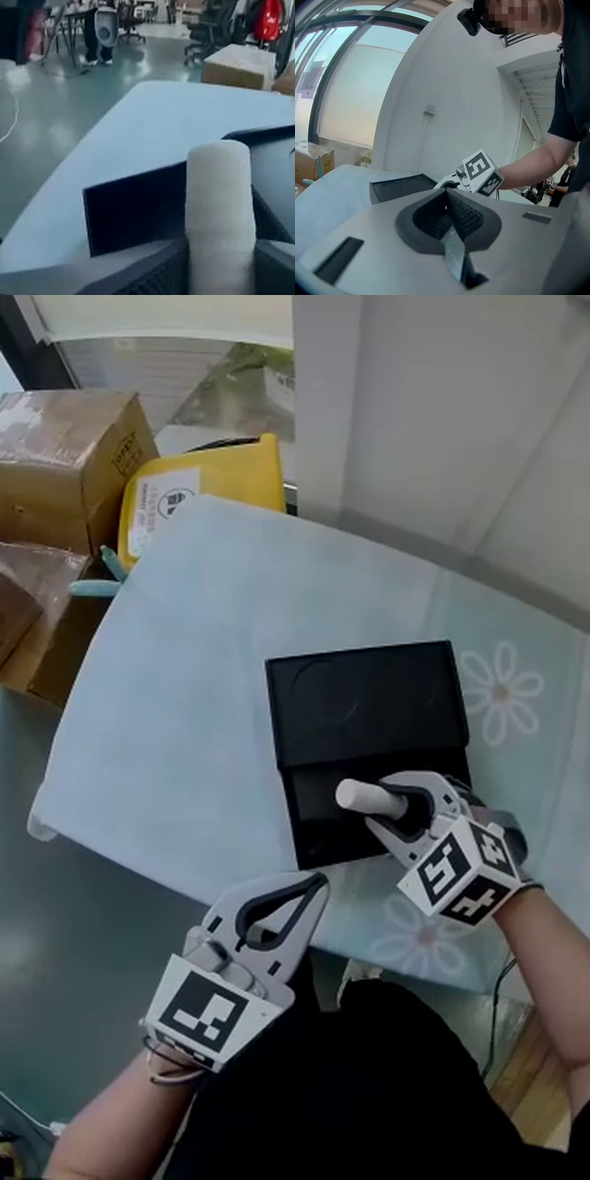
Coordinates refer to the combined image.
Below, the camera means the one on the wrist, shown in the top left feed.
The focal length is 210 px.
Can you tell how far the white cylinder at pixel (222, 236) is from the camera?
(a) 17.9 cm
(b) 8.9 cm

b

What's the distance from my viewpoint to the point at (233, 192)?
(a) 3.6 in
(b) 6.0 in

a

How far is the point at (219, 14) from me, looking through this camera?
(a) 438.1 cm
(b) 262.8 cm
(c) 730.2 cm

b

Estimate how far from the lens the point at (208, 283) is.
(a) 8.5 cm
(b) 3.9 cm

a

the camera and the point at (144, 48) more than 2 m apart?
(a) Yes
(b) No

a

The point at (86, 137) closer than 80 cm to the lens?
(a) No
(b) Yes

b

